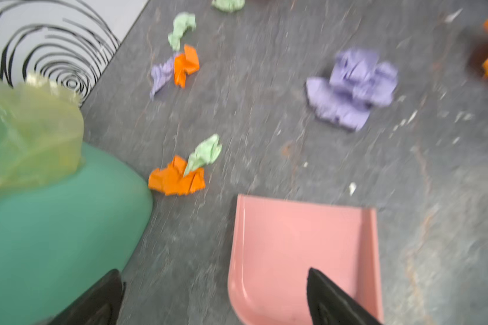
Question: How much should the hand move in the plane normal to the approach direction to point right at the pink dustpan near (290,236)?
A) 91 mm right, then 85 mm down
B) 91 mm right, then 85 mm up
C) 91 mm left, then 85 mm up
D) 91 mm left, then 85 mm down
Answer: A

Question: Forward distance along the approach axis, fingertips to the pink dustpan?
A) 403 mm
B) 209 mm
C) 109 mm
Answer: C

